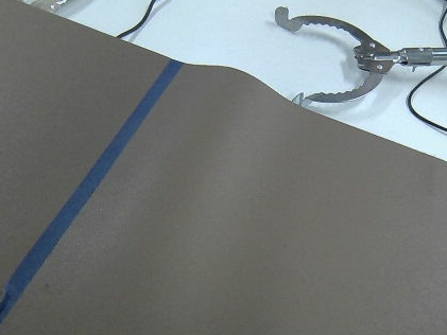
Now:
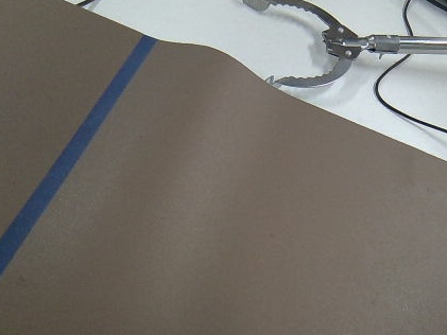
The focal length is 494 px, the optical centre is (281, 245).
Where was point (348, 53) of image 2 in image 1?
[379, 67]
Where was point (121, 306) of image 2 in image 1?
[136, 312]
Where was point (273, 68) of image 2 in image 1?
[304, 85]
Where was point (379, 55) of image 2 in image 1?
[412, 68]
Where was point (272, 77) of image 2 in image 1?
[301, 94]
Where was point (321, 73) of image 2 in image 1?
[351, 88]
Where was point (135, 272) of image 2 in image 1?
[151, 281]
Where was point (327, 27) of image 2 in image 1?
[359, 42]
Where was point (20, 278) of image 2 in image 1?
[46, 285]
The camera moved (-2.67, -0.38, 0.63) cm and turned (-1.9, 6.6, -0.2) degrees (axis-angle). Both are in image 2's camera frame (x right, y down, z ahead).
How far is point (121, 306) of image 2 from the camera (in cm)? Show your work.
Match in image 1: (136, 312)
Lens distortion: small
Corrected for the turn = (136, 312) rotated by (1.9, -6.6, 0.2) degrees = (72, 297)
Parallax in x = 72 - 121 = -49 px
Pixels from centre = 72 - 281 = -209 px
Depth = (focal length · move right - pixels from centre · move ahead) / parallax = (494 · (-2.67) - (-209) · 0.63) / (-49) = (-1318.98 - (-131.67)) / (-49) = -1187.31 / (-49) = 24.2 cm
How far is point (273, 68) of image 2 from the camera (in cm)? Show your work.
Match in image 1: (304, 85)
Lens distortion: small
Corrected for the turn = (304, 85) rotated by (1.9, -6.6, 0.2) degrees = (248, 66)
Parallax in x = 248 - 273 = -25 px
Pixels from centre = 248 - 281 = -33 px
Depth = (focal length · move right - pixels from centre · move ahead) / parallax = (494 · (-2.67) - (-33) · 0.63) / (-25) = (-1318.98 - (-20.79)) / (-25) = -1298.19 / (-25) = 51.9 cm
